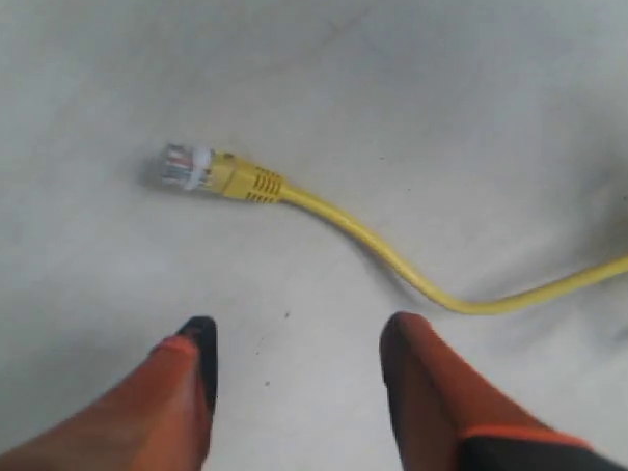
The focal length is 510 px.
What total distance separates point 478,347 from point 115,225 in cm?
15.2

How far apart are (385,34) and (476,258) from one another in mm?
94

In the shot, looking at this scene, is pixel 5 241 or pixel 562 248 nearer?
pixel 5 241

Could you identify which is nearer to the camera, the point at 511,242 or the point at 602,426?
the point at 511,242

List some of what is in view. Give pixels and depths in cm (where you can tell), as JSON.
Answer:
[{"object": "free plug", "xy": [188, 169], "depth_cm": 14.5}, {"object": "cord", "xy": [394, 261]}]

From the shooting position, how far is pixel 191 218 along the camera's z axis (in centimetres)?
17.3

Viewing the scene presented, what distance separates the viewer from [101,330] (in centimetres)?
18.0

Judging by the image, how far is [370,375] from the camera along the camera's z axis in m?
0.204

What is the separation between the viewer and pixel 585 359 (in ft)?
0.760

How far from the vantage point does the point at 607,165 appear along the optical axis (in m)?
0.202

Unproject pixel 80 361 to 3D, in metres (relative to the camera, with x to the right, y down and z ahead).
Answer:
(-0.082, 0.044, 0.182)

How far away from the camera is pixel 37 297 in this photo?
173 mm

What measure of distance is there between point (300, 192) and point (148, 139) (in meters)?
0.052

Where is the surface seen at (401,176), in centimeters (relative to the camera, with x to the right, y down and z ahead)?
(3.2, -2.2, 19.0)

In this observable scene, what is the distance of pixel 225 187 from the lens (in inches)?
6.02

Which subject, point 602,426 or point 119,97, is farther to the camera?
point 602,426

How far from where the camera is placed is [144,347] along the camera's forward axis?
183mm
